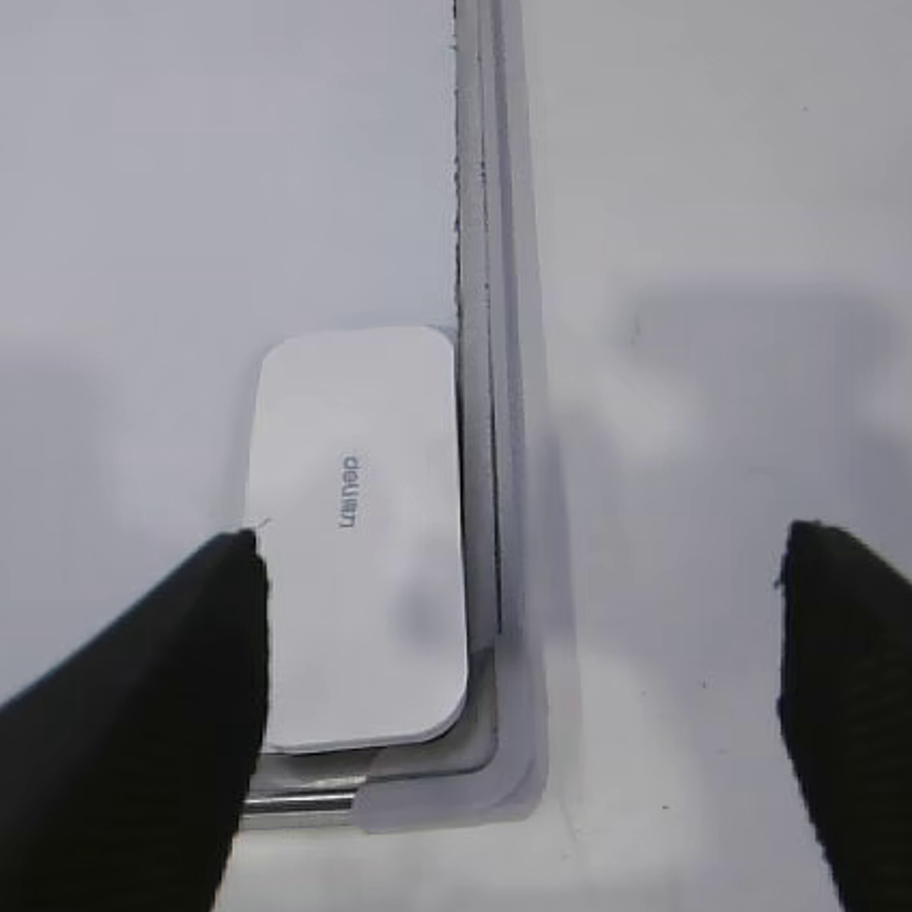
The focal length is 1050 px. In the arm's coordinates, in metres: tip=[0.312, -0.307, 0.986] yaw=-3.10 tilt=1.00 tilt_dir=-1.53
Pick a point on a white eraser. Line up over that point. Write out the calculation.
White eraser: pixel (355, 508)
Going straight down, the gripper lands at: (517, 858)
Offset right in the image ~ -0.044 m
Offset up in the image ~ 0.084 m
Image right, in the arm's axes = (cos(yaw), sin(yaw)) = (cos(-3.10), sin(-3.10)) = (-0.999, -0.042)
Image up, in the arm's axes = (-sin(yaw), cos(yaw)) = (0.042, -0.999)
Move = offset right * image right + offset up * image up = -0.044 * (-0.999, -0.042) + 0.084 * (0.042, -0.999) = (0.047, -0.082) m
Target = tip + move = (0.312, -0.307) + (0.047, -0.082) = (0.359, -0.389) m
Length of the move = sqrt(0.047**2 + (-0.082)**2) = 0.095 m
Already lined up (within 0.02 m)? 0.095 >= 0.02, so no
